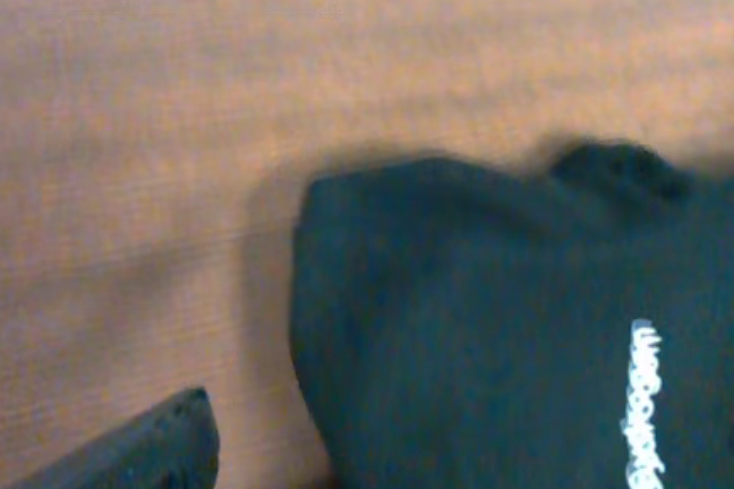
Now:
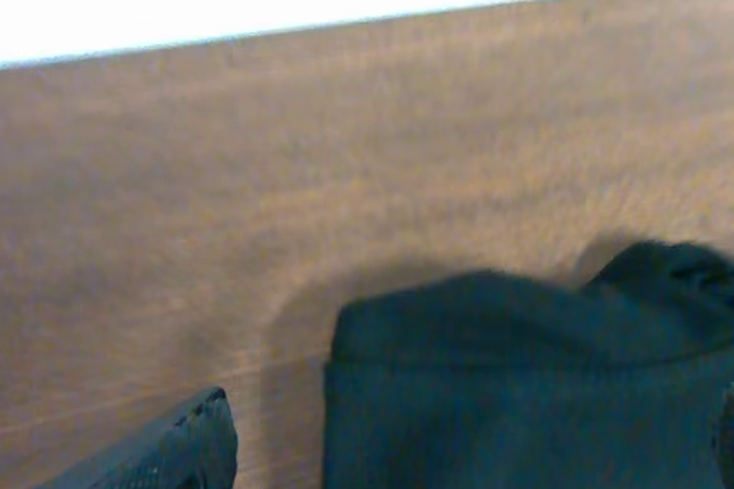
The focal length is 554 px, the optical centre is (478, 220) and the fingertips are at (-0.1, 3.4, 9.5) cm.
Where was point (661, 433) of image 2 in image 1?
[587, 300]
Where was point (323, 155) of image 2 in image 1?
[298, 48]
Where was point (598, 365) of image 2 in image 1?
[537, 240]
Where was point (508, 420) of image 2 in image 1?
[455, 281]
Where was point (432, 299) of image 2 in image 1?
[392, 178]
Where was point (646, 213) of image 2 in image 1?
[594, 116]
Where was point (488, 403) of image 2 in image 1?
[438, 266]
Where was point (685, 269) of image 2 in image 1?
[620, 163]
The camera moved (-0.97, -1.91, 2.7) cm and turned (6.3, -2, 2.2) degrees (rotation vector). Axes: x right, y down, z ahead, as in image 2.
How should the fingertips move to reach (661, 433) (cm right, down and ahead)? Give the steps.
Same point in image 1: (587, 300)
Lens distortion: small
Corrected for the turn = (587, 300) rotated by (-6.3, 2, -2.2) degrees = (614, 360)
Disparity in y = 360 - 433 = -73 px
Pixels from centre = 360 - 220 = 140 px
Depth = (focal length * move down - pixels from centre * move ahead) / disparity = (554 * (-1.91) - 140 * 2.7) / (-73) = (-1058.14 - 378) / (-73) = -1436.14 / (-73) = 19.7 cm
Right of the camera ≈ 6.6 cm
Down from the camera ≈ 7.7 cm
Offset = (right, down, depth) - fingertips = (6.6, 7.7, 19.7) - (-0.1, 3.4, 9.5) = (6.7, 4.3, 10.2) cm
Between the fingers? no
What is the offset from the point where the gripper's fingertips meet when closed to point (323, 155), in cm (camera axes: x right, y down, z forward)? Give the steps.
Same point in image 1: (298, 48)
Lens distortion: small
Corrected for the turn = (298, 48) rotated by (-6.3, 2, -2.2) degrees = (319, 121)
Disparity in y = 121 - 155 = -34 px
Pixels from centre = 121 - 220 = -99 px
Depth = (focal length * move down - pixels from centre * move ahead) / disparity = (554 * (-1.91) - (-99) * 2.7) / (-34) = (-1058.14 - (-267.3)) / (-34) = -790.84 / (-34) = 23.3 cm
Right of the camera = (x - centre x) * depth / focal length = (323 - 478) * 23.3 / 554 = -6.5 cm
Down from the camera = (y - centre y) * depth / focal length = (155 - 220) * 23.3 / 554 = -2.7 cm
Offset = (right, down, depth) - fingertips = (-6.5, -2.7, 23.3) - (-0.1, 3.4, 9.5) = (-6.4, -6.1, 13.8) cm
Between the fingers? no
